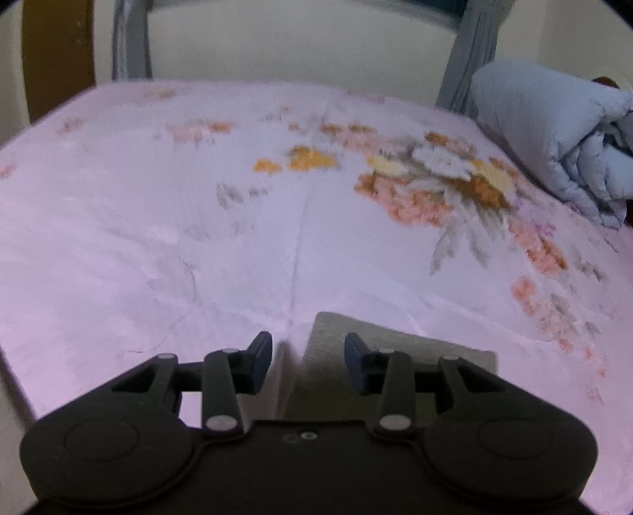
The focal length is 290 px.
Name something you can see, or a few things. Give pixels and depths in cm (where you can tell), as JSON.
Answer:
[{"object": "sheet", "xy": [197, 206], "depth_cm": 29.1}, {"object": "grey pants", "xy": [330, 356]}, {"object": "folded pale blue quilt", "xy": [554, 131]}]

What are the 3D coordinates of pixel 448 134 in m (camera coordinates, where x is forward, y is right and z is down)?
(0.626, 0.344, -0.345)

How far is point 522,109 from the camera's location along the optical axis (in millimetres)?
487

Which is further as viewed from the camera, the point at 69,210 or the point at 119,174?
the point at 119,174

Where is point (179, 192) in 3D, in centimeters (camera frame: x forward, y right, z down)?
(30.7, -15.2, -9.2)

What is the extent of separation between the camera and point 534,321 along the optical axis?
225 mm

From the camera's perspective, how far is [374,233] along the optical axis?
284 millimetres

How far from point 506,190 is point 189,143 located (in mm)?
552

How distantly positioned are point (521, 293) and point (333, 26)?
4.735 feet

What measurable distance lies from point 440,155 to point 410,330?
424 millimetres

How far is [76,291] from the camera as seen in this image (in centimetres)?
19.7

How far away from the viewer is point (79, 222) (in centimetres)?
25.9

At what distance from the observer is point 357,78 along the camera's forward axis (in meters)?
1.219

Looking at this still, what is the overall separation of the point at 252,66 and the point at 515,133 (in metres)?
1.235

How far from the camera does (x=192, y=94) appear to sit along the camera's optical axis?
67.9 centimetres

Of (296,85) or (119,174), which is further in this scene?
(296,85)

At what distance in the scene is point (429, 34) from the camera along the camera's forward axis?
101.4 cm

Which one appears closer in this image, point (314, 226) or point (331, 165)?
point (314, 226)
